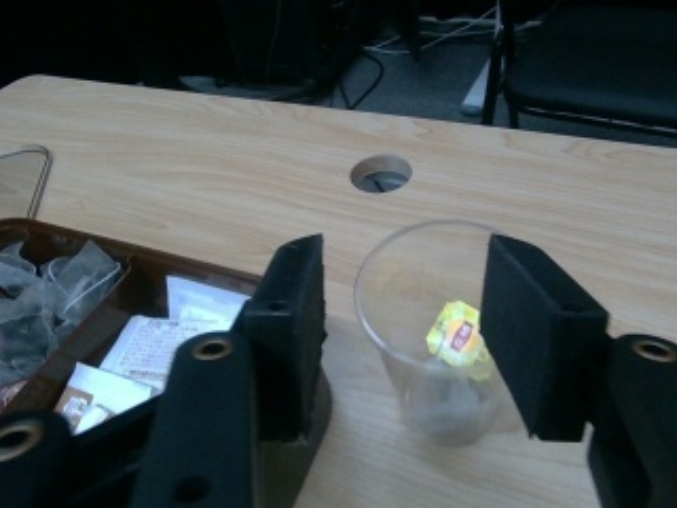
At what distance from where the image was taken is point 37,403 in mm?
222

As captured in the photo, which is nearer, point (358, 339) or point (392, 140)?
point (358, 339)

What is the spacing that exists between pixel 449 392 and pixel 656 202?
0.241 meters

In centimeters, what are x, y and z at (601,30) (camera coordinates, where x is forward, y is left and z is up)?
(83.5, -49.4, 41.9)

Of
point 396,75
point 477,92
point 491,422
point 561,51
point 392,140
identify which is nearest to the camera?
point 491,422

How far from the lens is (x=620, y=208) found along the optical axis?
1.000ft

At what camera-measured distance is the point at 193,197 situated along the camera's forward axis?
38.6 cm

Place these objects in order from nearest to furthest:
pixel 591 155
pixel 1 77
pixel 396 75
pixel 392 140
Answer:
pixel 591 155, pixel 392 140, pixel 1 77, pixel 396 75

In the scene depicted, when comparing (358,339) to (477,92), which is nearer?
(358,339)

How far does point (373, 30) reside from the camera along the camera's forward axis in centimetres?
196.9

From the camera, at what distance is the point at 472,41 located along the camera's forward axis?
6.090ft

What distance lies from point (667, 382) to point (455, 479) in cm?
17.0

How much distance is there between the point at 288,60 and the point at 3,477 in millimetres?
1679

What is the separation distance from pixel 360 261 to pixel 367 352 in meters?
0.070

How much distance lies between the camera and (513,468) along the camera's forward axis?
206mm

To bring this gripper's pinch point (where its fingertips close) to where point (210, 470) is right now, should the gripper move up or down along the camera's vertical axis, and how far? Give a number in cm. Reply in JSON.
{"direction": "down", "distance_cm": 1.7}

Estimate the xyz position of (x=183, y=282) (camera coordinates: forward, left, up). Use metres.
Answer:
(0.255, 0.085, -0.016)

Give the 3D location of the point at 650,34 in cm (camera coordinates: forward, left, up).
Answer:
(79.6, -56.1, 39.4)

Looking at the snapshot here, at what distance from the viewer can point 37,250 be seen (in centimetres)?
29.0

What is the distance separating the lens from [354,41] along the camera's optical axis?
184.4cm

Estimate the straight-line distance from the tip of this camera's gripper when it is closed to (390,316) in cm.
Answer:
8.3

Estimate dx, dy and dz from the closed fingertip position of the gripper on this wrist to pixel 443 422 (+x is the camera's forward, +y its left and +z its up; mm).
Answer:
(85, -32, -66)

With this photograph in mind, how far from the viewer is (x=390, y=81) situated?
173.5 centimetres

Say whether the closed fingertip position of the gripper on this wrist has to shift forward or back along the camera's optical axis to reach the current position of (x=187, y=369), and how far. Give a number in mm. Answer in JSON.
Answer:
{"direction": "back", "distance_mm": 45}

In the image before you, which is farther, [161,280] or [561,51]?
[561,51]

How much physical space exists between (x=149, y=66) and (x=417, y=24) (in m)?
0.926

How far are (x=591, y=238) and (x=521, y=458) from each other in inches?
6.11
